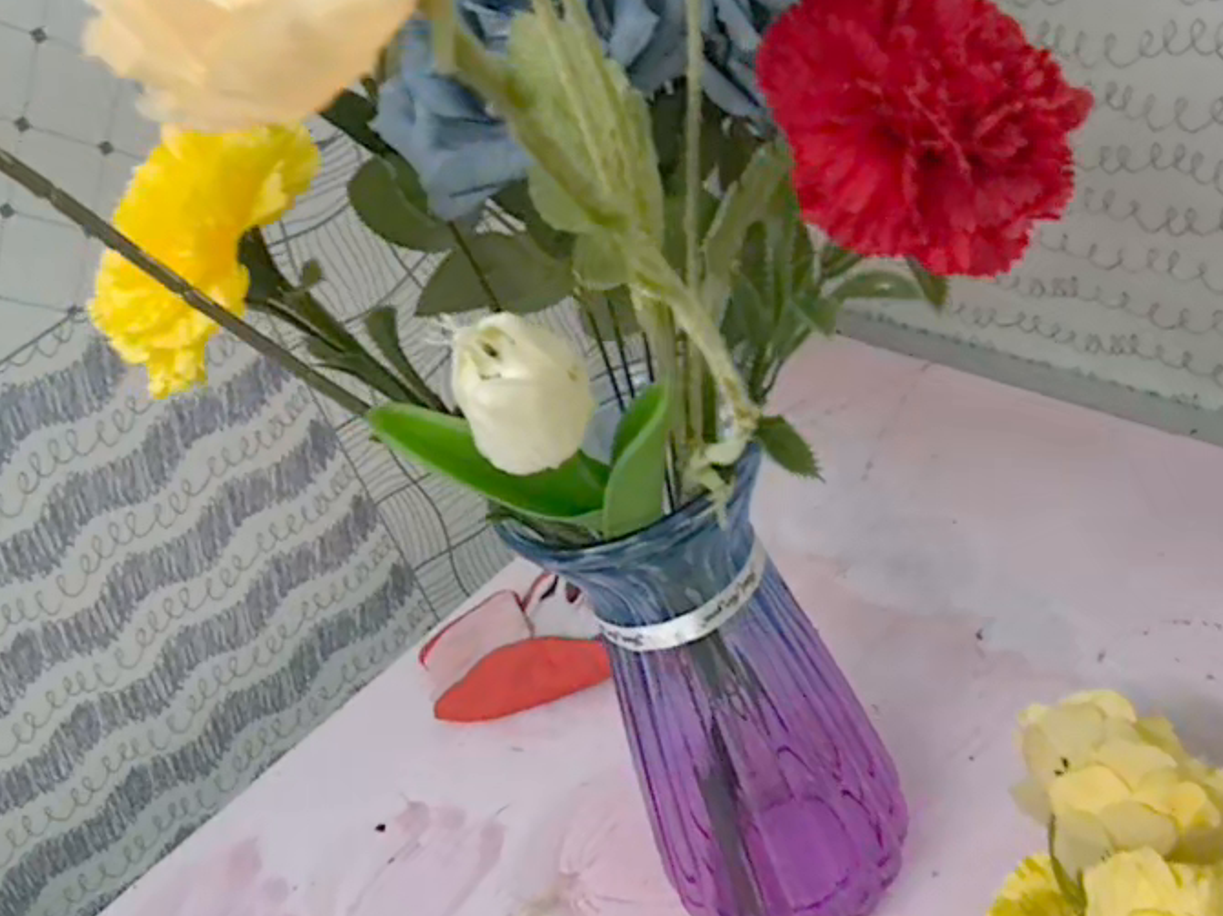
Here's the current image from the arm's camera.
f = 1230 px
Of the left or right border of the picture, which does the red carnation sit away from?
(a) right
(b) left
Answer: (b) left
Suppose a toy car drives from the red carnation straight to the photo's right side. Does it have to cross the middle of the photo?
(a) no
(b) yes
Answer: (a) no
